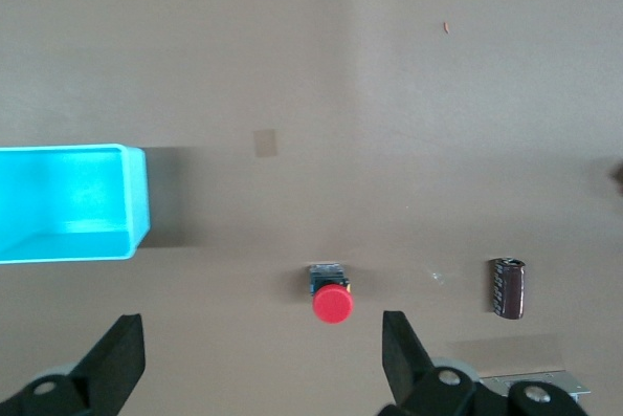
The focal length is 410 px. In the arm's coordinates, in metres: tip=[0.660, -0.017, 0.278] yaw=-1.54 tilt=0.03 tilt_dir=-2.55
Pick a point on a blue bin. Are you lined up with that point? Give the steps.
Blue bin: pixel (68, 201)
Spot straight below the gripper: (277, 195)
Offset right in the picture: about -0.229 m
Offset up in the picture: about -0.002 m
Picture right, in the arm's axes = (cos(yaw), sin(yaw)) = (cos(-1.54), sin(-1.54)) = (0.031, -1.000)
Picture up, in the arm's axes = (-sin(yaw), cos(yaw)) = (1.000, 0.031)
Move = offset right * picture right + offset up * picture up = -0.229 * (0.031, -1.000) + (-0.002) * (1.000, 0.031) = (-0.009, 0.229) m
Goal = tip + move = (0.660, -0.017) + (-0.009, 0.229) = (0.651, 0.212) m
Distance to move = sqrt((-0.009)^2 + 0.229^2) = 0.229 m
Lined up (within 0.02 m)? 0.229 >= 0.02, so no
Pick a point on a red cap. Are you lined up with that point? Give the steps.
Red cap: pixel (333, 301)
Spot straight below the gripper: (277, 195)
Offset right in the picture: about 0.051 m
Offset up in the picture: about -0.087 m
Picture right, in the arm's axes = (cos(yaw), sin(yaw)) = (cos(-1.54), sin(-1.54)) = (0.031, -1.000)
Picture up, in the arm's axes = (-sin(yaw), cos(yaw)) = (1.000, 0.031)
Move = offset right * picture right + offset up * picture up = 0.051 * (0.031, -1.000) + (-0.087) * (1.000, 0.031) = (-0.085, -0.054) m
Goal = tip + move = (0.660, -0.017) + (-0.085, -0.054) = (0.575, -0.071) m
Distance to move = sqrt((-0.085)^2 + (-0.054)^2) = 0.101 m
Lined up (within 0.02 m)? 0.101 >= 0.02, so no
